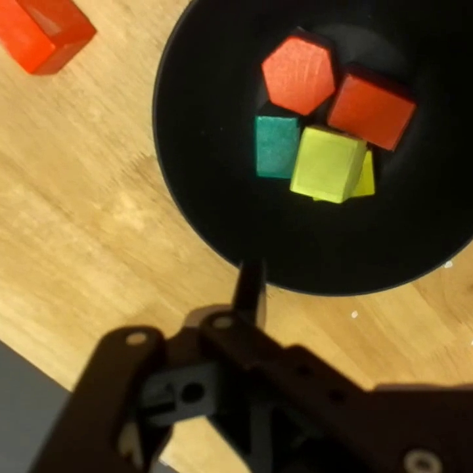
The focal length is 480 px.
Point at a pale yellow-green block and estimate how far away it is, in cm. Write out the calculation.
Position in the image: (326, 165)
Opposite edges: (321, 199), (337, 133)
Span in the image = √((337 − 321)² + (199 − 133)²) = 68 px
Actual span ≈ 3.7 cm
Depth = focal length × actual span ÷ span in the image = 480 × 3.7 ÷ 68 = 26.1 cm
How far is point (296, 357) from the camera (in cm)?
9.5
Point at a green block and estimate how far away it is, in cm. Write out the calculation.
Position in the image: (277, 148)
Opposite edges: (273, 178), (278, 117)
Span in the image = √((278 − 273)² + (178 − 117)²) = 61 px
Actual span ≈ 3.3 cm
Depth = focal length × actual span ÷ span in the image = 480 × 3.3 ÷ 61 = 26.0 cm
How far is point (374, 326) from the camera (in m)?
0.36
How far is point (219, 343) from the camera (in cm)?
10.8
